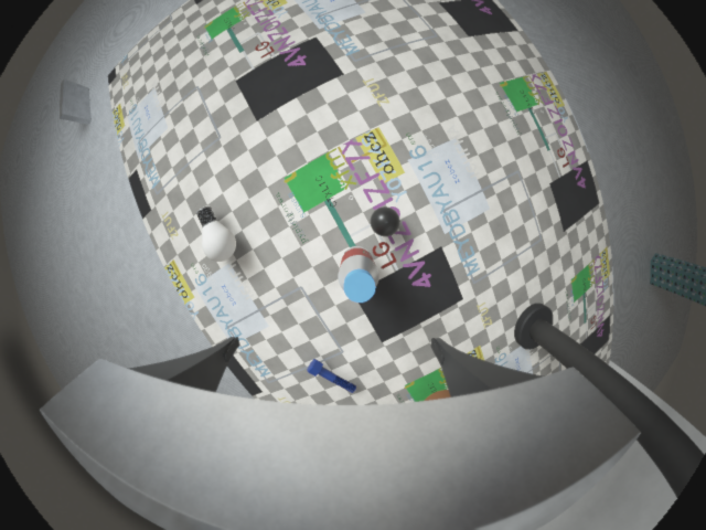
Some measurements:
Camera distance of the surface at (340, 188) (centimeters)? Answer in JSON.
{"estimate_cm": 33}
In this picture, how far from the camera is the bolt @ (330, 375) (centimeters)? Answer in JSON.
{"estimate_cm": 37}
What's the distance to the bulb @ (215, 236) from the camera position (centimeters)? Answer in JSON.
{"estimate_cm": 30}
